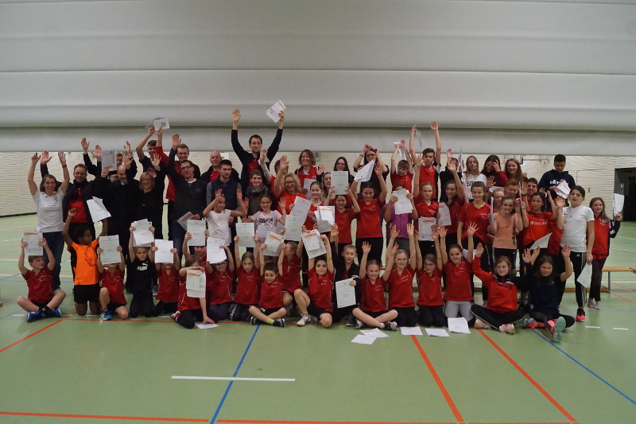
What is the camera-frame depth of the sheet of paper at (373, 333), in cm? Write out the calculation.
Edges: (359, 330), (388, 334)
Physical size across the view ~ 36.3 cm
Size in the image = sqrt((388 - 359)**2 + (334 - 330)**2) = 29 px
Focal length ~ 360 px
Distance from the camera = focal length * physical size / size in the image = 360 * 36.3 / 29 = 450.6 cm
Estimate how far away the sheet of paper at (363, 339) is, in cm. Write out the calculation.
Edges: (353, 338), (375, 340)
Physical size across the view ~ 26.2 cm
Size in the image = sqrt((375 - 353)**2 + (340 - 338)**2) = 22 px
Distance from the camera = focal length * physical size / size in the image = 360 * 26.2 / 22 = 428.7 cm
